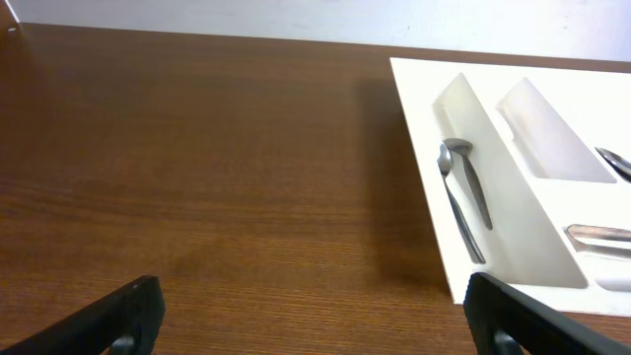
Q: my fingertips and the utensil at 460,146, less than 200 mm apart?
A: nope
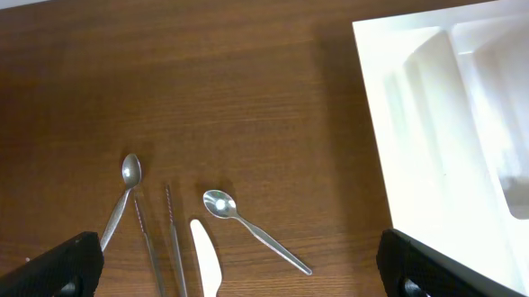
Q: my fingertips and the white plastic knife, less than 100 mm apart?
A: nope
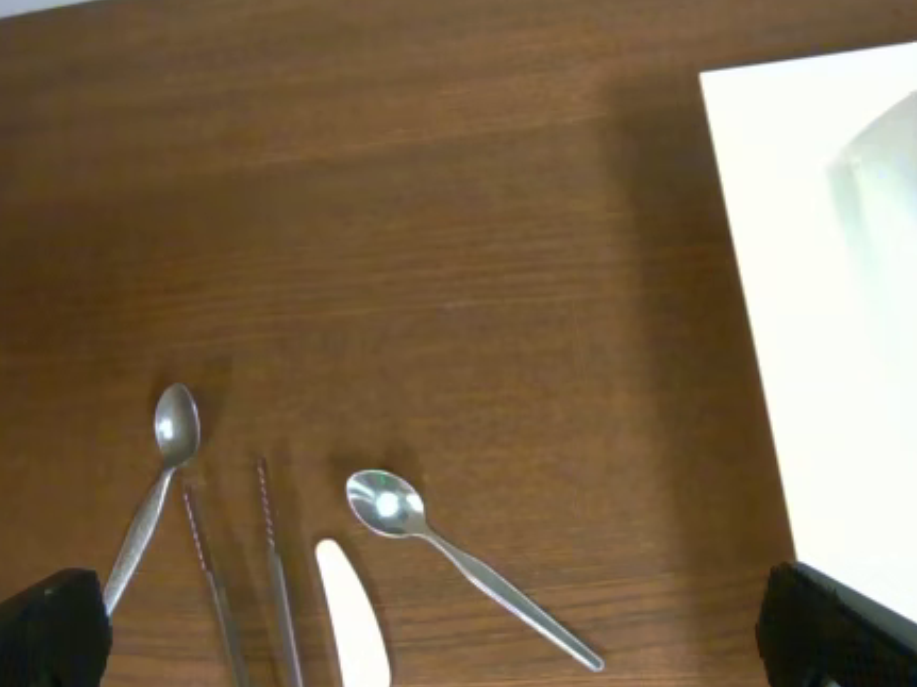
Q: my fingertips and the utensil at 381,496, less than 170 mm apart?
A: nope
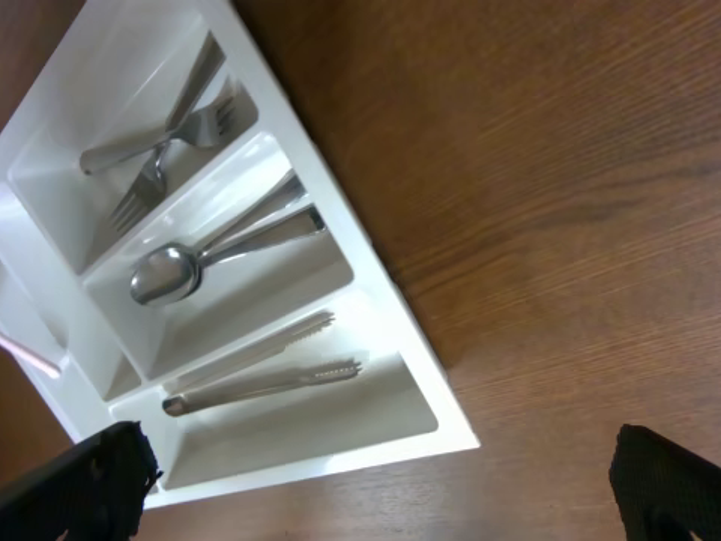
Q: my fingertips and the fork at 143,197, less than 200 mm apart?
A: nope
